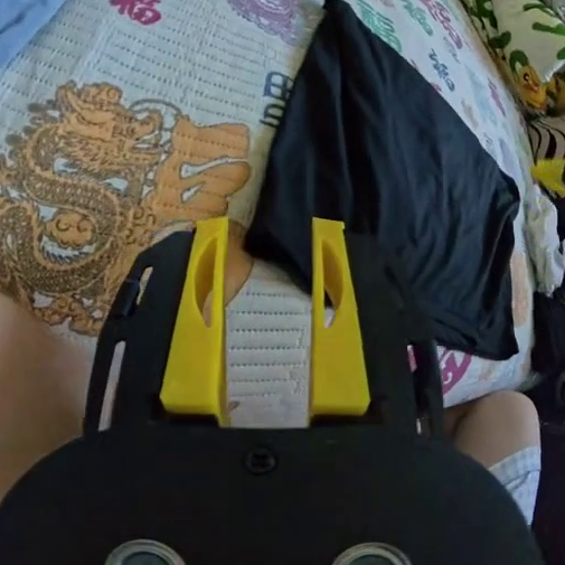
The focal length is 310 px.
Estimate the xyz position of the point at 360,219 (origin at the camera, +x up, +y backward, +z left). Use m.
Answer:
(0.064, -0.323, -0.084)

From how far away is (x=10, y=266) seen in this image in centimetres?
17.1

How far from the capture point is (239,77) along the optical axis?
270mm

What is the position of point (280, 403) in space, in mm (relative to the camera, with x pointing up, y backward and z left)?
(-100, -254, 1)

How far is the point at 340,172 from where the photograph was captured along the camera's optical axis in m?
0.310

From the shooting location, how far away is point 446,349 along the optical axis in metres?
0.433

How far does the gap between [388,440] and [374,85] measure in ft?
1.322

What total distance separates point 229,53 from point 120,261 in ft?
0.777

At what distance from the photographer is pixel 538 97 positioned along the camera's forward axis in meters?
0.959

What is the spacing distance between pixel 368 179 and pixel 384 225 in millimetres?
53

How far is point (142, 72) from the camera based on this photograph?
21.7 centimetres

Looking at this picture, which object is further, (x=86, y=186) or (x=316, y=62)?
(x=316, y=62)

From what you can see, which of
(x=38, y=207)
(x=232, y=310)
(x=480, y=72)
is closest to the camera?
(x=38, y=207)

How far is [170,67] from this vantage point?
231 mm

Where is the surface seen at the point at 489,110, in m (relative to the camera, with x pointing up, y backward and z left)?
(0.464, -0.708, -0.618)

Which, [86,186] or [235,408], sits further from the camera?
[235,408]

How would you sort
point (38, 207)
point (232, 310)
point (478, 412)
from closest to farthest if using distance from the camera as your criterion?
point (38, 207)
point (232, 310)
point (478, 412)

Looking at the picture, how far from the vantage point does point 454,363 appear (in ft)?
1.477

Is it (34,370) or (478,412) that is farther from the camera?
(478,412)

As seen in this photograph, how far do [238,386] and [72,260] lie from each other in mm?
168

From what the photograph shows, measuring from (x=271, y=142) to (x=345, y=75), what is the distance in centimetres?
15.1

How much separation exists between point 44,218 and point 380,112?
371 mm

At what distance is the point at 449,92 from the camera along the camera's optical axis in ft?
1.754
